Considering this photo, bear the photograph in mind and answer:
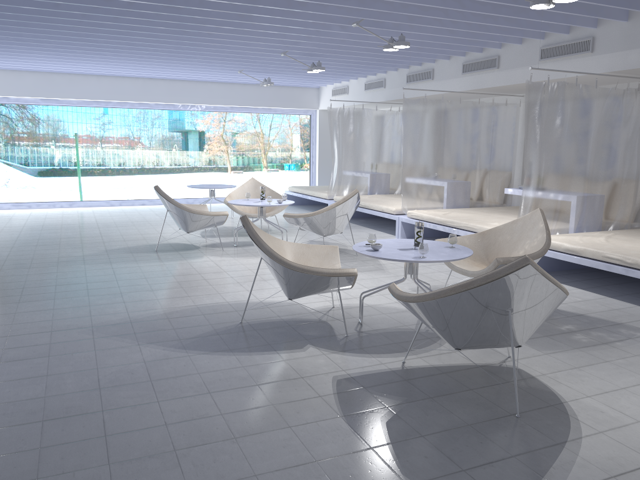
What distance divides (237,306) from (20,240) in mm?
4143

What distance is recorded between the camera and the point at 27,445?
7.48 ft

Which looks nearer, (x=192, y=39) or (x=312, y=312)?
(x=312, y=312)

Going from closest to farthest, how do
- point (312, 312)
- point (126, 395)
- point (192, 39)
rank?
point (126, 395) → point (312, 312) → point (192, 39)

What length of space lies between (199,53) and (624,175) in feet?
18.6

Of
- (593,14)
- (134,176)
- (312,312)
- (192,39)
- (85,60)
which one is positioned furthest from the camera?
(134,176)

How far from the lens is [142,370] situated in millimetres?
3037

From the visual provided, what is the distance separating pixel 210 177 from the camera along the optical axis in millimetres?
13142

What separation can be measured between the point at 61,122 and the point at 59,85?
1.87 m

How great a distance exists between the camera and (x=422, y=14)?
17.2ft

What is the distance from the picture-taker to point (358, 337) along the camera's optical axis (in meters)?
3.62

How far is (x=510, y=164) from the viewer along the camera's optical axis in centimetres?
810

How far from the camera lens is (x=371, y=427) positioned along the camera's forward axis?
246 centimetres

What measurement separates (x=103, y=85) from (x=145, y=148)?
90.8 inches

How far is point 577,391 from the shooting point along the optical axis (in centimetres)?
285

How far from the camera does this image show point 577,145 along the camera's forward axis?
5576 mm

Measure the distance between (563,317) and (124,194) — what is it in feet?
34.4

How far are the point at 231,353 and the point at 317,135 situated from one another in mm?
9433

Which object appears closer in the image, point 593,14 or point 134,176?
point 593,14

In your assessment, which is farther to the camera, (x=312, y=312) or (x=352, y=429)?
(x=312, y=312)

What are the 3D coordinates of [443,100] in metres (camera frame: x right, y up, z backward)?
(1.66, 1.87, -7.45)

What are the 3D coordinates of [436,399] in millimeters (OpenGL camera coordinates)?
(578, -788, -2747)

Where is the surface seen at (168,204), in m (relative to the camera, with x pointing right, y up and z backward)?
(-1.72, 0.40, -6.27)
